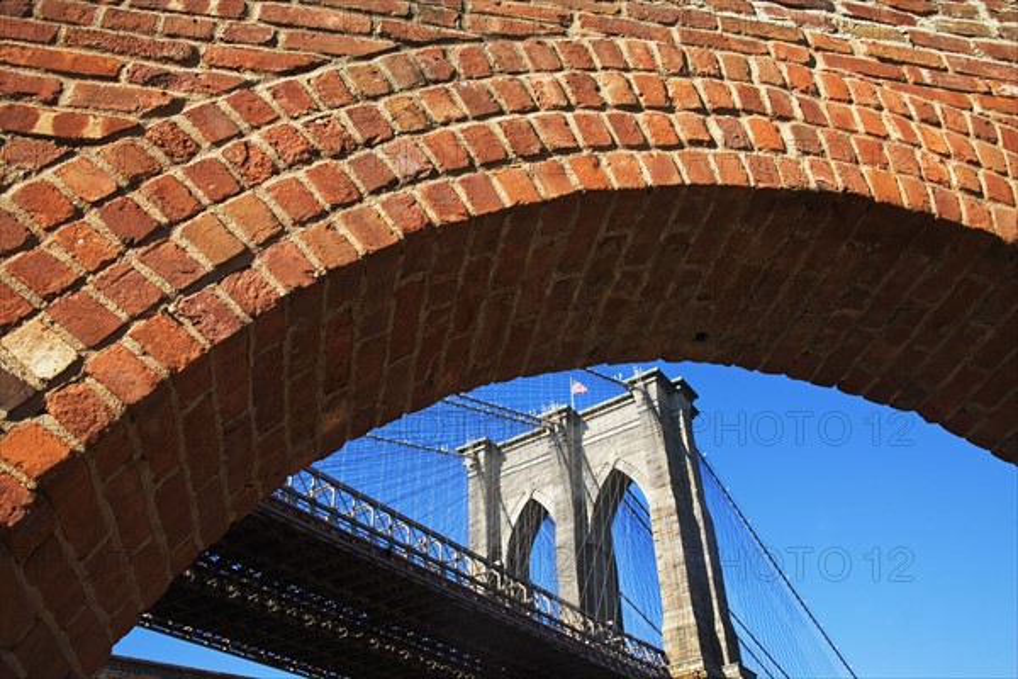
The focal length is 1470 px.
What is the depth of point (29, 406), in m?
2.059
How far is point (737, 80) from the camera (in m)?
2.232
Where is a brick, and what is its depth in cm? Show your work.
Location: (131, 44)
Edges: (63, 36), (195, 55)
Apparent span = √((195 − 63)² + (55 − 36)²) = 133 px
True span ≈ 19.5 cm
Distance from the camera = focal length × true span / apparent span = 1470 × 19.5 / 133 = 215.5 cm
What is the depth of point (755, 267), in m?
2.246
